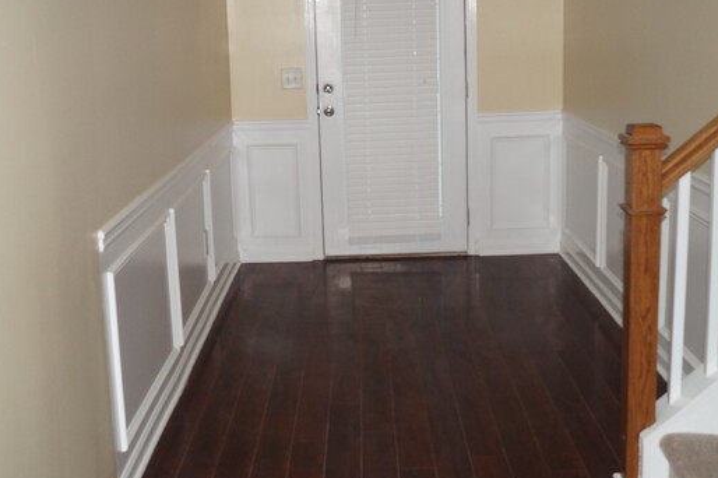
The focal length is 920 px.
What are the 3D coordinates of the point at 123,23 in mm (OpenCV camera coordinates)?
(-769, -704, 2959)

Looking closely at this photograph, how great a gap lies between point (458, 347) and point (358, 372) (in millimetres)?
516

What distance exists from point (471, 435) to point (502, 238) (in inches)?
97.4

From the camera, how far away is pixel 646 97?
380cm

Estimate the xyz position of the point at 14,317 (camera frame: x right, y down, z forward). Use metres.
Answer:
(-0.75, 0.17, 1.99)

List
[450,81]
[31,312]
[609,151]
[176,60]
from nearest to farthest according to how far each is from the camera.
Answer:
[31,312] → [176,60] → [609,151] → [450,81]

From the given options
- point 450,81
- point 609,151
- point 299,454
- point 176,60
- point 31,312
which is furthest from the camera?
point 450,81

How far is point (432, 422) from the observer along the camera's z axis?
3.35 m

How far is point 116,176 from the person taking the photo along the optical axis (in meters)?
2.81

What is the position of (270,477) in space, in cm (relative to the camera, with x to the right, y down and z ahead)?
(-29, 76, 299)

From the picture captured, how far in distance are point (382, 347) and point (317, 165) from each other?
1702mm

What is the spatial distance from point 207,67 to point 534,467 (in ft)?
8.58

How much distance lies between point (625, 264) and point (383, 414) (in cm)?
116

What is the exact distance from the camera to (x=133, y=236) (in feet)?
9.88

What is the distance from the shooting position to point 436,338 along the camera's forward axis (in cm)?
419

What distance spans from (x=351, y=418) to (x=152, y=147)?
1225 mm

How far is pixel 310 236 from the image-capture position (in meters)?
5.57

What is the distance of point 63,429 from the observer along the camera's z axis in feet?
7.63

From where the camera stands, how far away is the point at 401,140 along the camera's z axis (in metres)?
5.43

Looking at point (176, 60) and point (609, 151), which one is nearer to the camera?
point (176, 60)

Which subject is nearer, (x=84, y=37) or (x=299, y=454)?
(x=84, y=37)

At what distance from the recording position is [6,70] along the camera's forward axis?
1.96m

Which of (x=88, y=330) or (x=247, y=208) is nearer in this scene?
(x=88, y=330)
